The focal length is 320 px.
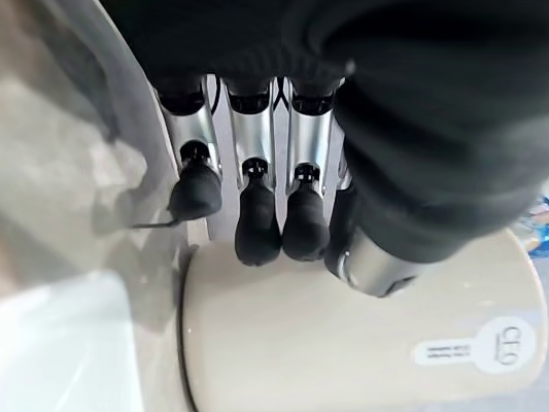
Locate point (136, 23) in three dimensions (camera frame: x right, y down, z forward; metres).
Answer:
(-0.030, -0.040, 0.074)

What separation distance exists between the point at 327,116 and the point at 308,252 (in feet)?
0.174

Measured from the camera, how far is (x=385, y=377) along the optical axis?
12.6 cm

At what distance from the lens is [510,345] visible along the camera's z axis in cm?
12.5

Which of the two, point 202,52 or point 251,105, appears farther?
point 251,105

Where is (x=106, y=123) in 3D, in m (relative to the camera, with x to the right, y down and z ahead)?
(-0.048, -0.023, 0.096)

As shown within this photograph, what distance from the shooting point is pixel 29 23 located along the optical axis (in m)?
0.068

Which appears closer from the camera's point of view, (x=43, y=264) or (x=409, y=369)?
(x=43, y=264)

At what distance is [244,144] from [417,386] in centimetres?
12.4

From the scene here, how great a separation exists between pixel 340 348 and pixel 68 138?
0.115 m

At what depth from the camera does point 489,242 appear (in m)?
0.135

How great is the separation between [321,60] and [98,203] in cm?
6.6

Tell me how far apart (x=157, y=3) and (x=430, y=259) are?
83 mm

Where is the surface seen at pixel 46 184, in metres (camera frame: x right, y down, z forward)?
(-0.046, -0.004, 0.068)

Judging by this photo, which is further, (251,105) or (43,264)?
(251,105)

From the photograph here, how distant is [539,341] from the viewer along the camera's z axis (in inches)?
4.89

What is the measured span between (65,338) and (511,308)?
15.0 cm

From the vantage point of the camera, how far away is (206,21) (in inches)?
2.73

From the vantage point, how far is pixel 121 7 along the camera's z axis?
0.071 metres

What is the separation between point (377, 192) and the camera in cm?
7.0

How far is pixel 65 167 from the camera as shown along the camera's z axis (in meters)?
0.075
